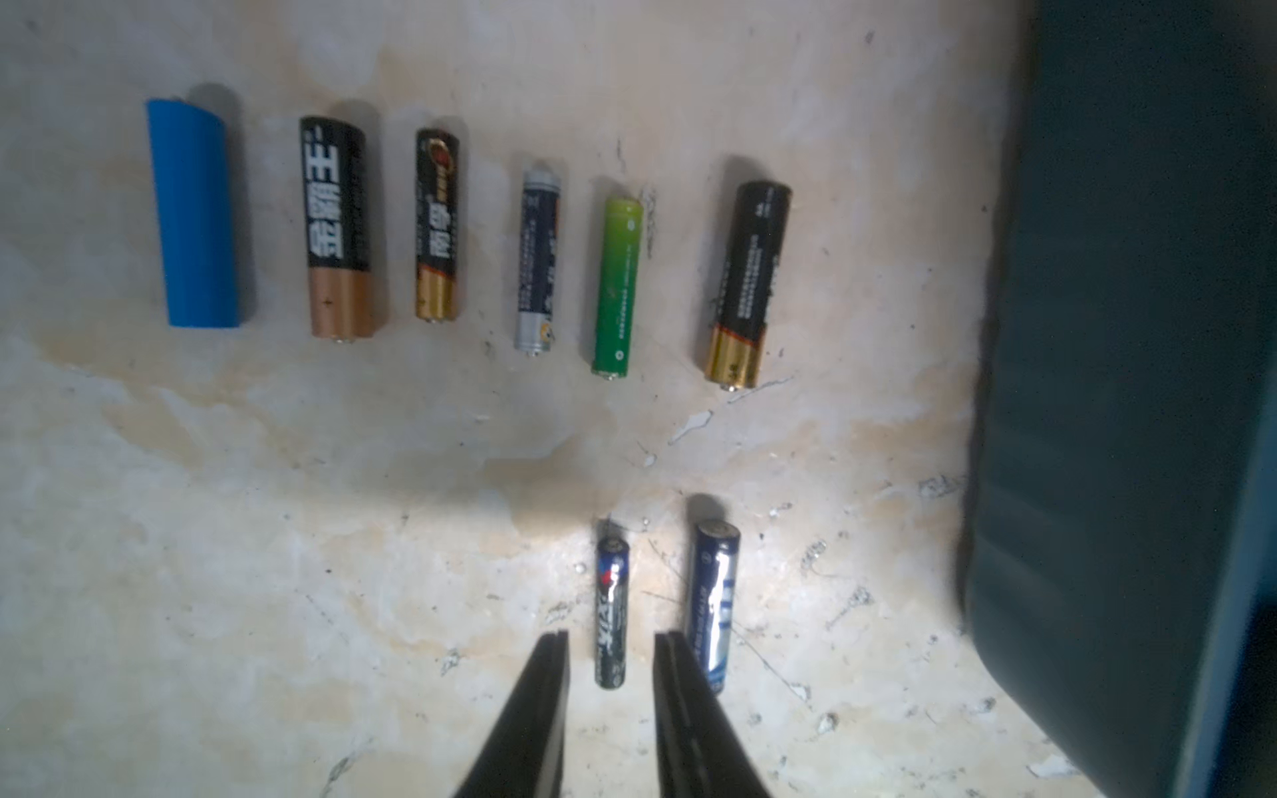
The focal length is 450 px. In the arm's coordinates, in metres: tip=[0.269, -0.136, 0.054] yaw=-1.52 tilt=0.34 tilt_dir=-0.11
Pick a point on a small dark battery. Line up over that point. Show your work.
Small dark battery: at (614, 550)
Spot straight below the gripper: (617, 570)
Gap right in the picture ≈ -0.001 m
Gap up in the picture ≈ 0.005 m
Picture right, in the arm's axes = (cos(yaw), sin(yaw)) = (cos(-1.52), sin(-1.52)) = (0.051, -0.999)
Picture up, in the arm's axes = (-sin(yaw), cos(yaw)) = (0.999, 0.051)
Move = gap right × picture right + gap up × picture up = -0.001 × (0.051, -0.999) + 0.005 × (0.999, 0.051) = (0.005, 0.001) m
Goal = tip + move = (0.269, -0.136) + (0.005, 0.001) = (0.274, -0.135) m
Distance to move = √(0.005² + 0.001²) = 0.005 m
Lined up to begin with (within 0.02 m)? 0.005 < 0.02, so yes
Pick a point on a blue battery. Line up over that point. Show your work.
Blue battery: at (188, 134)
Spot straight below the gripper: (617, 570)
Gap right in the picture ≈ -0.100 m
Gap up in the picture ≈ 0.107 m
Picture right, in the arm's axes = (cos(yaw), sin(yaw)) = (cos(-1.52), sin(-1.52)) = (0.051, -0.999)
Picture up, in the arm's axes = (-sin(yaw), cos(yaw)) = (0.999, 0.051)
Move = gap right × picture right + gap up × picture up = -0.100 × (0.051, -0.999) + 0.107 × (0.999, 0.051) = (0.102, 0.105) m
Goal = tip + move = (0.269, -0.136) + (0.102, 0.105) = (0.371, -0.031) m
Distance to move = √(0.102² + 0.105²) = 0.146 m
Lined up to begin with (within 0.02 m)? 0.146 ≥ 0.02, so no
